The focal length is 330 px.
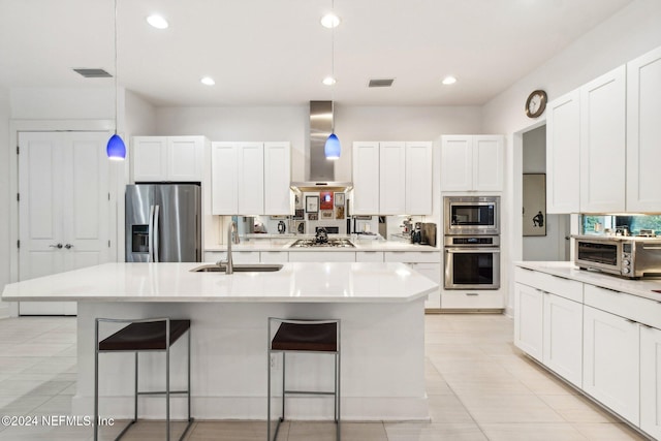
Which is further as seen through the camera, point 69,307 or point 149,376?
point 69,307

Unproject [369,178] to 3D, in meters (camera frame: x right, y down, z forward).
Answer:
(0.54, -0.59, 4.61)

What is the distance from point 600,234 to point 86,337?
388cm

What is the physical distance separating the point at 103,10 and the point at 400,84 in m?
3.06

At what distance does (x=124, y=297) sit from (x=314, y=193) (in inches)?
138

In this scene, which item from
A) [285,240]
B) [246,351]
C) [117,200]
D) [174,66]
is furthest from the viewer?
[285,240]

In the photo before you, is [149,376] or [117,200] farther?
[117,200]

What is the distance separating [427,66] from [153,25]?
8.83 ft

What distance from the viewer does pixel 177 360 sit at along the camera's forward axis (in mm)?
2143

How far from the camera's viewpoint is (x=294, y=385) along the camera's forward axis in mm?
2154

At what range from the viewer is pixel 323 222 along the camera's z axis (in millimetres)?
5047

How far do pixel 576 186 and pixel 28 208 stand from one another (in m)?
6.04

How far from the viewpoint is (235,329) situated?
2.13 meters

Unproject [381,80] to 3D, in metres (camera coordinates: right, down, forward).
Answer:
(0.62, -1.69, 3.98)

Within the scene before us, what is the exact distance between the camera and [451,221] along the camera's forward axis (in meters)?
4.34

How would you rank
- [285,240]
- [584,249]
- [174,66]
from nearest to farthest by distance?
[584,249] → [174,66] → [285,240]

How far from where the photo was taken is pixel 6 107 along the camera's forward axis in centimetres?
422

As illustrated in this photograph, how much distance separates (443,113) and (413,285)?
3.82 m

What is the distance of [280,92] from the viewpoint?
14.4ft

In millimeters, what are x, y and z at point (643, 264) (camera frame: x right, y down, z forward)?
(2017, 286, 2129)

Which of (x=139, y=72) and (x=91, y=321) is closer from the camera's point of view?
(x=91, y=321)

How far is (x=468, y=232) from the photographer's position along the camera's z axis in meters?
4.32

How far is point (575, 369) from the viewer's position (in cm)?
237
